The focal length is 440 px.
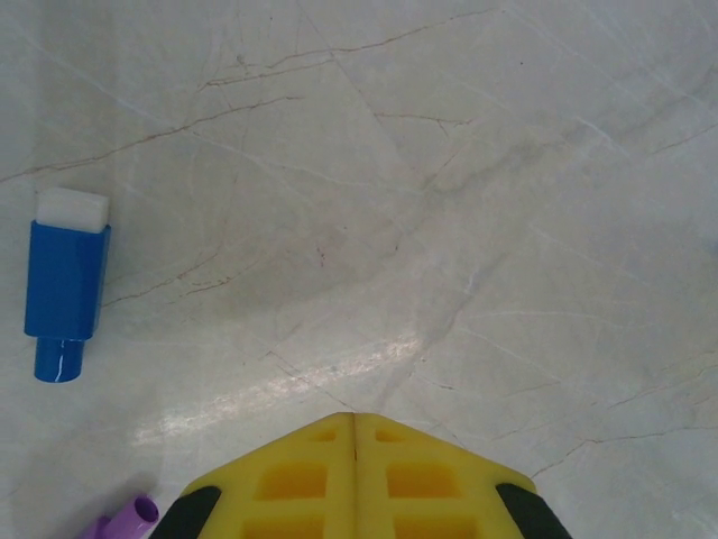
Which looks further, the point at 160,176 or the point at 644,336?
the point at 644,336

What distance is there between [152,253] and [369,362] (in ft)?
0.22

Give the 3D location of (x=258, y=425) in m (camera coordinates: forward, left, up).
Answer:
(0.124, 0.027, -0.044)

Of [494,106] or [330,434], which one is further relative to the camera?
[494,106]

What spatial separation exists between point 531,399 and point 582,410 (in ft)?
0.09

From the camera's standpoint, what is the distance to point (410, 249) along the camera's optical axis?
0.12 metres

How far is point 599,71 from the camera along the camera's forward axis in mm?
125

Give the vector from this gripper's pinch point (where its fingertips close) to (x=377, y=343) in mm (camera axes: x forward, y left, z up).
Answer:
(36, -6, 14)

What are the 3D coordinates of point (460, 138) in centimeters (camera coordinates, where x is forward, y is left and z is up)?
(11.8, -2.9, 3.5)

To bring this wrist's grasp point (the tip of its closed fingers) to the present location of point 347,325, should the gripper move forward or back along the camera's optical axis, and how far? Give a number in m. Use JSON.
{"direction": "forward", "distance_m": 0.031}

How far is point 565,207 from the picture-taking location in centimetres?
13.6

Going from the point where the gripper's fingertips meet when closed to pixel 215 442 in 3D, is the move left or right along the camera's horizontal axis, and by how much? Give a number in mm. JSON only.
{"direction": "left", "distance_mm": 39}

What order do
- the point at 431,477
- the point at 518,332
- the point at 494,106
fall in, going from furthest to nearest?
the point at 518,332 > the point at 494,106 > the point at 431,477

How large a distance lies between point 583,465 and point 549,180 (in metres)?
0.12

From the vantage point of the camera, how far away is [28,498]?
0.11 metres

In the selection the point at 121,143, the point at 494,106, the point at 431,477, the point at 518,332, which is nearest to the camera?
the point at 431,477

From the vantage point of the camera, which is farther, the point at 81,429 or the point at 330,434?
the point at 81,429

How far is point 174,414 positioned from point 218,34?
0.305 ft

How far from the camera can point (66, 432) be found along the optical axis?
10.8 cm

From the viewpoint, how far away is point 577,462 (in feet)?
0.58

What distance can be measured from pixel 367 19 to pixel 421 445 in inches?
3.63

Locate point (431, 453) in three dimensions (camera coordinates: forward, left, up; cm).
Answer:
(7.2, -1.3, -3.0)

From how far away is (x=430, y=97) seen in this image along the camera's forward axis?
0.11 m

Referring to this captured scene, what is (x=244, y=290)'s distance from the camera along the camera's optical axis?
0.11 metres

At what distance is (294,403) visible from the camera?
0.413ft

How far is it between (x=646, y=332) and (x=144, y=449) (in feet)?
0.58

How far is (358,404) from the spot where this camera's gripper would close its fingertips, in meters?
0.04
